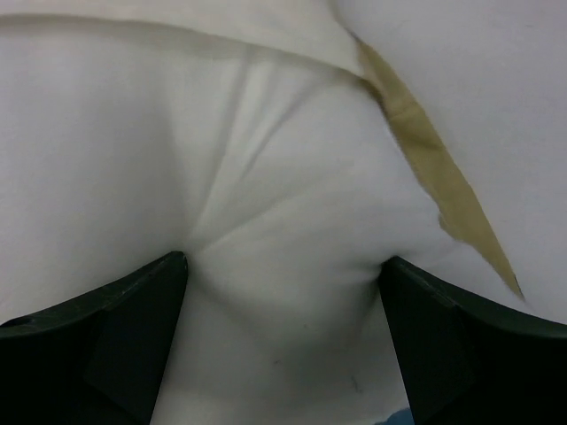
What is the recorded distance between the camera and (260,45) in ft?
0.44

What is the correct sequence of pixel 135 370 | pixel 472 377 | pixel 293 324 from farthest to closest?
pixel 293 324, pixel 135 370, pixel 472 377

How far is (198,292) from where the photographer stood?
5.50 inches

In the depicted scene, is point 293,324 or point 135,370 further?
point 293,324

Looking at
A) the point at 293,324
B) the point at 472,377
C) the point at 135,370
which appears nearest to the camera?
the point at 472,377

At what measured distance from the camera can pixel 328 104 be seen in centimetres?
13.8

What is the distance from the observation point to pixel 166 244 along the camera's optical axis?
0.14 meters

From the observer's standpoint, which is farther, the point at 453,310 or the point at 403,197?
the point at 403,197

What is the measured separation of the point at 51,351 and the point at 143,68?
11.0 cm

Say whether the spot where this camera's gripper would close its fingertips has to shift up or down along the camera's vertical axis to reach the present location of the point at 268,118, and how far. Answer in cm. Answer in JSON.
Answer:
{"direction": "up", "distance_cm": 5.7}

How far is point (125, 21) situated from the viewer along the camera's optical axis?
5.23 inches

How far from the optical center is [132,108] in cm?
13.5

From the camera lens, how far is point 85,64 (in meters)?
0.13

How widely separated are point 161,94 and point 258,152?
0.149 ft

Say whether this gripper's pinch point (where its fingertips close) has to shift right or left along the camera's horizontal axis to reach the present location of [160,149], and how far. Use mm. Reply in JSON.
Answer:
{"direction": "left", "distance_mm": 44}

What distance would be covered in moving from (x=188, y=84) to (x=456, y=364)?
0.420 ft

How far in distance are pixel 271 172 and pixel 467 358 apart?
87 millimetres

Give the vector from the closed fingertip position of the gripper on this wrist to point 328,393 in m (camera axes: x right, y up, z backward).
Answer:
(0.025, -0.059, -0.003)

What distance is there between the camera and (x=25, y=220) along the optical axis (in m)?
0.13

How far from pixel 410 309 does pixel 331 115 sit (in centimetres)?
7.9

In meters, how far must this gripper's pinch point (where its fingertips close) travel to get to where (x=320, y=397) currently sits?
0.07

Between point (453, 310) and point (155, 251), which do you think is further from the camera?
point (155, 251)

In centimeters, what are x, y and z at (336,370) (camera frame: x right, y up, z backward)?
(2.5, -6.6, -14.9)

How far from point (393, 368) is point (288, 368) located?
0.05 meters

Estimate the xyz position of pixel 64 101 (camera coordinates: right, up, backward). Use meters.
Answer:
(-0.082, 0.045, -0.131)

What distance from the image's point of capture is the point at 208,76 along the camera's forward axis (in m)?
0.13

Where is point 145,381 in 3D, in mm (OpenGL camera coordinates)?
(-41, -51, -107)
